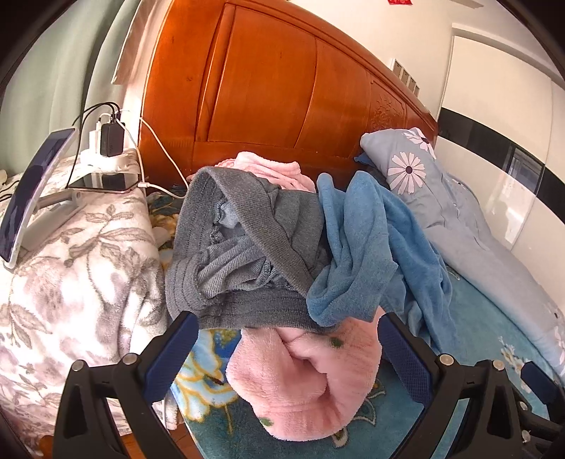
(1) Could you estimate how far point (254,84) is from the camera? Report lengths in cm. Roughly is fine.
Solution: 39 centimeters
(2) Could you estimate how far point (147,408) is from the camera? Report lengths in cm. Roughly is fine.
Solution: 4 centimeters
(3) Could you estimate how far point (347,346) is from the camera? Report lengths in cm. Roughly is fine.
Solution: 16 centimeters
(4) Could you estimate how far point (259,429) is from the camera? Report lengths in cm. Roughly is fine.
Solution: 13 centimeters
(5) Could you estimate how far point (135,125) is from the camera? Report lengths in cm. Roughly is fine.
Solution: 32 centimeters
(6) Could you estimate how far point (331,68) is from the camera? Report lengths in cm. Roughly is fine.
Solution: 48 centimeters
